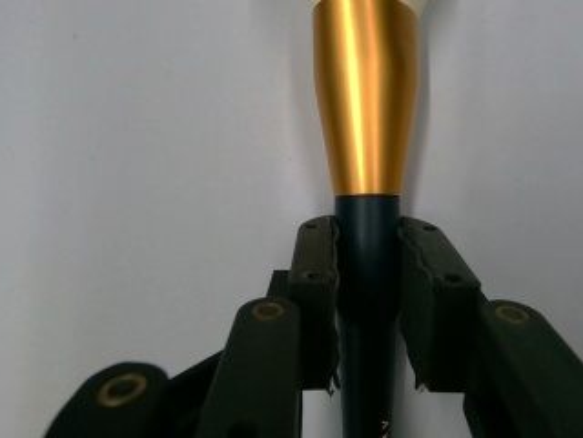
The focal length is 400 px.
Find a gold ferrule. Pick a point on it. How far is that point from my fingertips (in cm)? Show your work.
Where the fingertips would meet: at (358, 241), depth ≈ 11.2 cm
Gold ferrule: at (363, 28), depth ≈ 8.3 cm
Ahead = object depth - fingertip depth = 8.3 - 11.2 = -2.9 cm
Right of the fingertips ≈ -0.1 cm
Down from the fingertips ≈ -4.6 cm
Distance = sqrt(ahead^2 + right^2 + down^2) = sqrt((-2.9)^2 + (-0.1)^2 + (-4.6)^2) = 5.4 cm
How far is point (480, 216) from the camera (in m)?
0.115
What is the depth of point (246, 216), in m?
0.115
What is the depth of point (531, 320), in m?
0.064
